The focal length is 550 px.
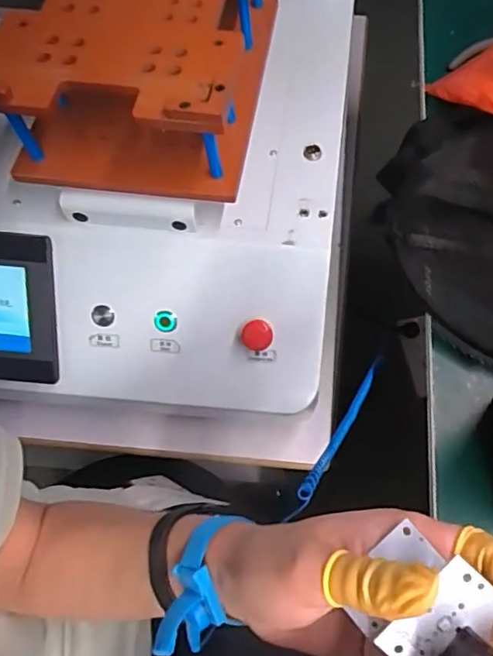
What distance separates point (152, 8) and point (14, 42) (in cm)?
10.9

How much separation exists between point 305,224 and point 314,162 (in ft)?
0.255

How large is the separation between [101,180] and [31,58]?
10.1 centimetres

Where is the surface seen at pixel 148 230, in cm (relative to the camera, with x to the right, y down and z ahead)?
(-8.4, -9.2, 51.7)

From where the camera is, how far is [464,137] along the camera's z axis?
0.462 meters

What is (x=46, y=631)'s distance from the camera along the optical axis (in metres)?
0.458

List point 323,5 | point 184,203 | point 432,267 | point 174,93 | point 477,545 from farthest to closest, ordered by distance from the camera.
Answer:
point 323,5 > point 184,203 > point 432,267 > point 174,93 > point 477,545

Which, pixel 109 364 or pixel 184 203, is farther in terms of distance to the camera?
pixel 109 364

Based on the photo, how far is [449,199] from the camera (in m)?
0.437

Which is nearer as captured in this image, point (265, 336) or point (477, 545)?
point (477, 545)

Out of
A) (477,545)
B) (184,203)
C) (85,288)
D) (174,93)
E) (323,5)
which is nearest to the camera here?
(477,545)

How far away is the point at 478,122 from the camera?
466 mm

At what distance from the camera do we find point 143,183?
482 mm

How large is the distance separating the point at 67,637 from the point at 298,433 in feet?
0.881

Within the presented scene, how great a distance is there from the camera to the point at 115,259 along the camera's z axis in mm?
532

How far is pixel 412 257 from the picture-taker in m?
0.450

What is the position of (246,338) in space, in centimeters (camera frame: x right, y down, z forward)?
(0.6, 0.8, 51.1)

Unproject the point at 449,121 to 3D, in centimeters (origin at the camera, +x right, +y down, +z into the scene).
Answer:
(19.7, -20.1, 49.3)

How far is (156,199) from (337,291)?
1.082 feet

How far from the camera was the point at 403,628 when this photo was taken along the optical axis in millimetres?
198

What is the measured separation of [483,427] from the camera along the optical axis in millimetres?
404

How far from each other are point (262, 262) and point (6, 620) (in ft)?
1.112

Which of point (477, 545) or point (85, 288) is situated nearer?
point (477, 545)
